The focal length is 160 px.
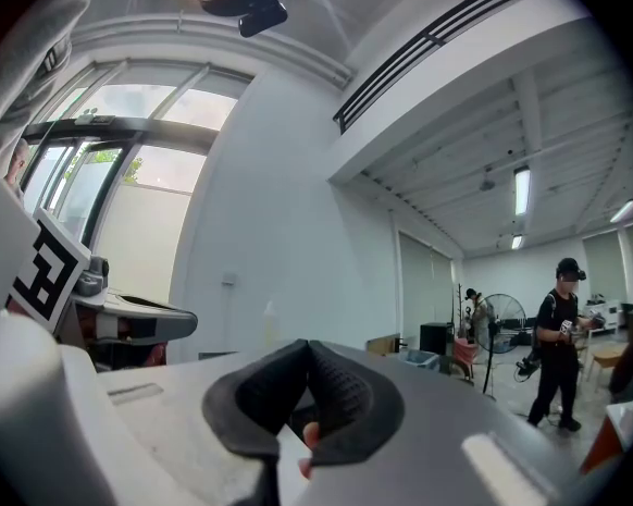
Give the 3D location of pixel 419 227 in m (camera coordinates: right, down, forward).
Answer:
(1.892, -0.472, 2.762)

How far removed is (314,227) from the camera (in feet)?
4.817

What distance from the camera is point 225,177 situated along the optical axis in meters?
1.124

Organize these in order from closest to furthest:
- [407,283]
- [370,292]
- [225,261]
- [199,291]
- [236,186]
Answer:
[199,291]
[225,261]
[236,186]
[370,292]
[407,283]

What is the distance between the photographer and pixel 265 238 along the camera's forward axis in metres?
1.204

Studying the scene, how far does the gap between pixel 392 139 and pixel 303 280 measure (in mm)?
1365

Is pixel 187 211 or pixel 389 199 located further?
pixel 389 199

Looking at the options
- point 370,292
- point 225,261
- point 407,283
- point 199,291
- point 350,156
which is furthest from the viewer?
point 407,283

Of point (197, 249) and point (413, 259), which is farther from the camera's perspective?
point (413, 259)

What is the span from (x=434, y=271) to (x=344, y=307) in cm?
303.4

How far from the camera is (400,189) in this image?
213.1 cm

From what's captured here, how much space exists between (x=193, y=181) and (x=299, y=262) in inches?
50.50

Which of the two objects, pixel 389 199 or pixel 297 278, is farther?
pixel 389 199

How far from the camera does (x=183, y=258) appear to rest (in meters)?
0.879

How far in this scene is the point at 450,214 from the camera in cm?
257.0

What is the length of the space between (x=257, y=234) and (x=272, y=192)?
0.405m

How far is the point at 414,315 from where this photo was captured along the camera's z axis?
247.8cm

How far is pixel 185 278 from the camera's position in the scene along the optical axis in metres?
0.863

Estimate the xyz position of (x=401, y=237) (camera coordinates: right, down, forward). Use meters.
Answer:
(1.478, -0.271, 2.682)

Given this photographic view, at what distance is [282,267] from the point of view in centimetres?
122.7

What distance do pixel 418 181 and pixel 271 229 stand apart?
196.7 centimetres

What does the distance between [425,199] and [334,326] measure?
2331mm

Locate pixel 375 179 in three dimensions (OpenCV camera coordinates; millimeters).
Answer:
(768, -959, 1982)
